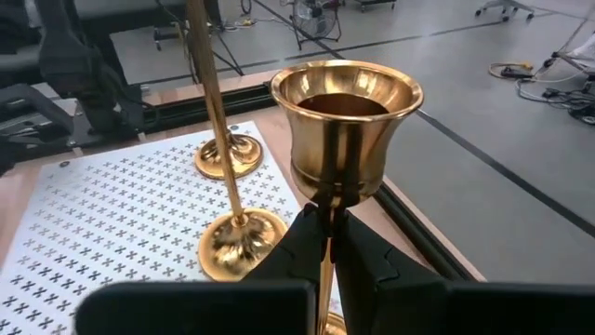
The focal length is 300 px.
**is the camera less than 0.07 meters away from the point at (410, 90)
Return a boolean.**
false

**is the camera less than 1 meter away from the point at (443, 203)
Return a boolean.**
false

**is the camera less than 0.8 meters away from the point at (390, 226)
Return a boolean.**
true

